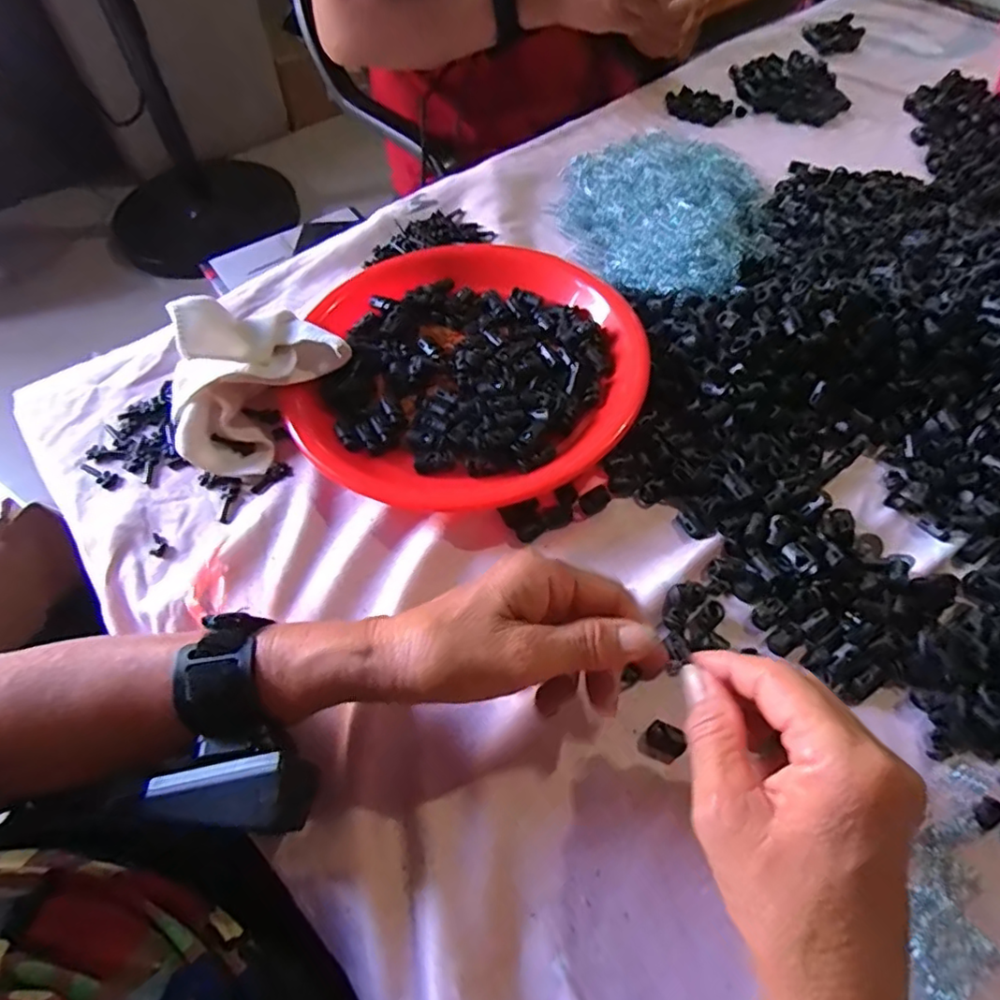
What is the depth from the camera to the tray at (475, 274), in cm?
44.4
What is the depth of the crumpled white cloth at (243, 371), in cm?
41.5
